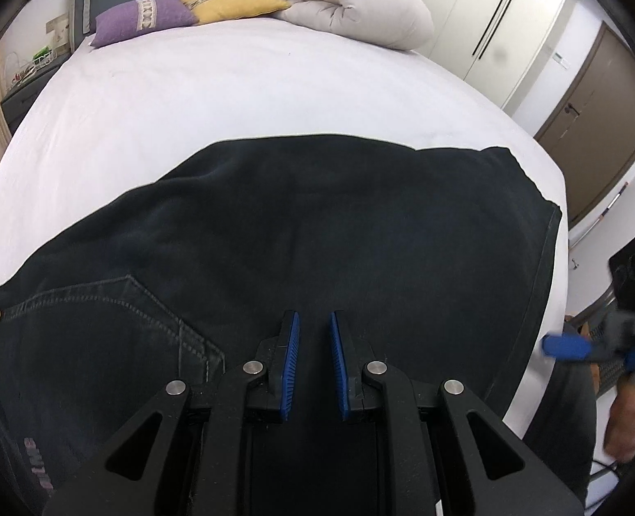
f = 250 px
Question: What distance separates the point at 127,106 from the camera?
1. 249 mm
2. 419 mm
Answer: 1

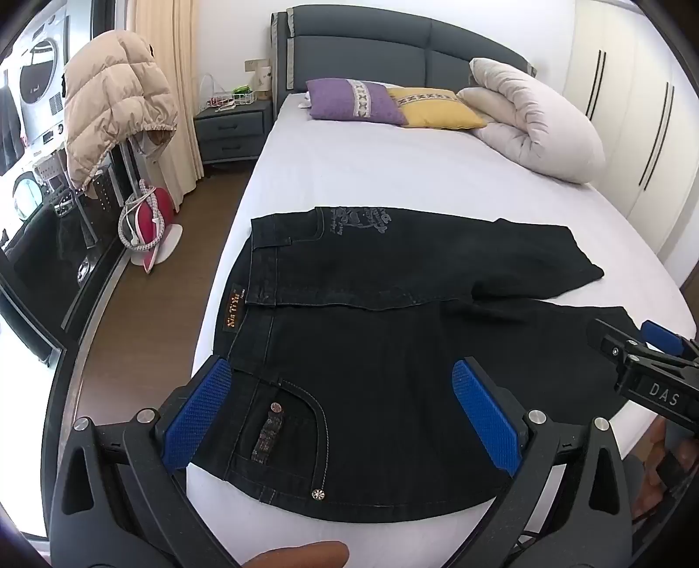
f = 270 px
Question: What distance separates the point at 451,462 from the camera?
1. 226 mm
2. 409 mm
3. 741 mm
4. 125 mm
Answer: 1

